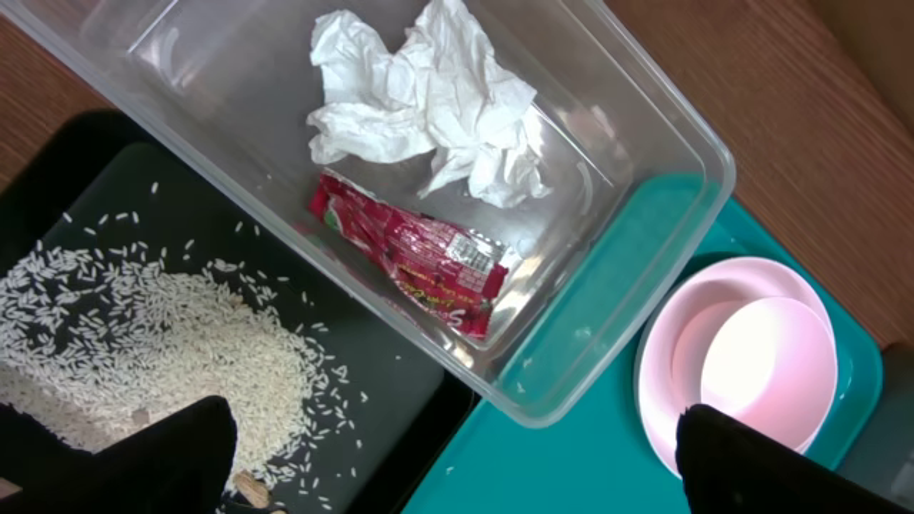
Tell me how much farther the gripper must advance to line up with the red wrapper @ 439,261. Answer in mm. 202 mm from the fingertips.
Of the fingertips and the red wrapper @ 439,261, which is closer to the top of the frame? The red wrapper @ 439,261 is nearer the top of the frame than the fingertips.
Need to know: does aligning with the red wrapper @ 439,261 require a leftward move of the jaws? yes
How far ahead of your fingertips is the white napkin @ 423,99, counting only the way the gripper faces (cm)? Approx. 20.5 cm.
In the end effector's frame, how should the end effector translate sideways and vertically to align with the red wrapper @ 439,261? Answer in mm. Move the gripper 13 mm left and 64 mm down.
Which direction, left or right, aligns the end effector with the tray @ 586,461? Right!
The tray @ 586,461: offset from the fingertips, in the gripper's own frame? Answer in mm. The hand-frame displacement from the fingertips to the tray @ 586,461 is 98 mm right, 226 mm down and 181 mm forward.
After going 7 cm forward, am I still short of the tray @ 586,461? yes
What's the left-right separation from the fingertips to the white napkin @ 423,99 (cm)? Maybe 2.0 cm left.
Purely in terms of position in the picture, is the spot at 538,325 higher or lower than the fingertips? In the picture, the spot at 538,325 appears higher than the fingertips.
